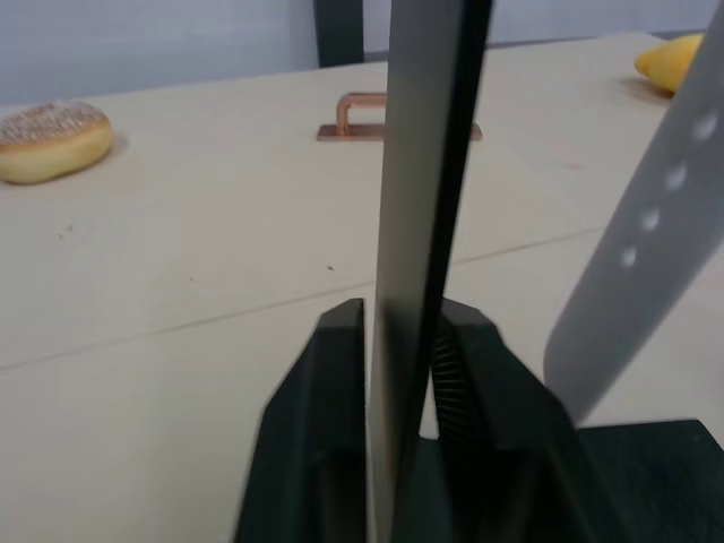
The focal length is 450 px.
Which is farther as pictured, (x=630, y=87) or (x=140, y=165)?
(x=630, y=87)

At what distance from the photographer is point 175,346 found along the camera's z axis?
0.196m

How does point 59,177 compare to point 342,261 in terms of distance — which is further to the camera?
point 59,177

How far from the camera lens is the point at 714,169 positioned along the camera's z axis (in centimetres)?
7.7

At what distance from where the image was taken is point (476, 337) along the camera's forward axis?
0.074 meters

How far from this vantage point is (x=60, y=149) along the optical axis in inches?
13.05

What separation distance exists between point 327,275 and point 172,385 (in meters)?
0.091

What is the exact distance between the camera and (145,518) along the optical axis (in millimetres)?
137

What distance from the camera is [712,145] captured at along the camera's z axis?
77 mm

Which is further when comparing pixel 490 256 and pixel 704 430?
pixel 490 256

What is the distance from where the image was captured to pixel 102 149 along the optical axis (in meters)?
0.347

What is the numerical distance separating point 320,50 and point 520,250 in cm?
55.1

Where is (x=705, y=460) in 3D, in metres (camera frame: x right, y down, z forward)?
(0.114, 0.064, 0.145)

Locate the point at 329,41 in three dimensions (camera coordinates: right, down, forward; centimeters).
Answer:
(-4.8, -34.2, 66.4)

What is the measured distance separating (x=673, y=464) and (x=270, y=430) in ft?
0.484

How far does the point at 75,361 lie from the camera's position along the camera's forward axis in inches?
7.50

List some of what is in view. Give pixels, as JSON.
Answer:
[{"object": "holed strap", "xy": [651, 226]}]

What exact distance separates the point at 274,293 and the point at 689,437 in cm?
17.9
